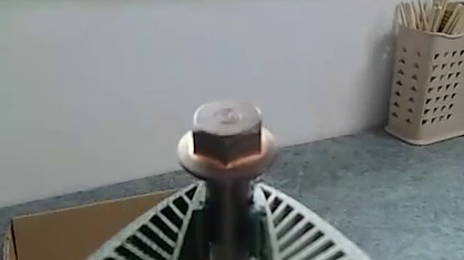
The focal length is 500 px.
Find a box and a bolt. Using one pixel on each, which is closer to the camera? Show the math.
Box: at (48, 243), depth ≈ 40.4 cm
Bolt: at (225, 127), depth ≈ 10.2 cm
Depths: 10.2 < 40.4
Answer: bolt
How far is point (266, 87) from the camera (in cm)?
62.6
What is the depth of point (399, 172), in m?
0.62
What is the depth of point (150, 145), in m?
0.57
